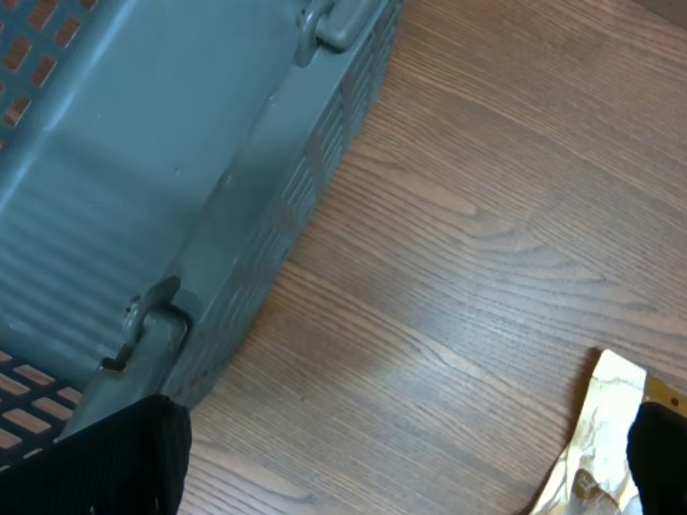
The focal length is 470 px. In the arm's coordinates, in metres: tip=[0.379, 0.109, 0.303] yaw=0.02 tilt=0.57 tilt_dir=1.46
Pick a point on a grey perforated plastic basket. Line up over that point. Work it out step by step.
Grey perforated plastic basket: at (153, 119)
Where the gripper would land: (376, 336)
Offset right in the image ~ -0.195 m
Offset up in the image ~ 0.185 m
Image right, in the arm's axes = (cos(yaw), sin(yaw)) = (cos(0.02), sin(0.02)) = (1.000, 0.020)
Image up, in the arm's axes = (-sin(yaw), cos(yaw)) = (-0.020, 1.000)
Move = offset right * image right + offset up * image up = -0.195 * (1.000, 0.020) + 0.185 * (-0.020, 1.000) = (-0.199, 0.181) m
Goal = tip + move = (0.379, 0.109) + (-0.199, 0.181) = (0.180, 0.290) m
Distance to move = sqrt((-0.199)**2 + 0.181**2) = 0.269 m
Lined up already (within 0.02 m)? 0.269 >= 0.02, so no
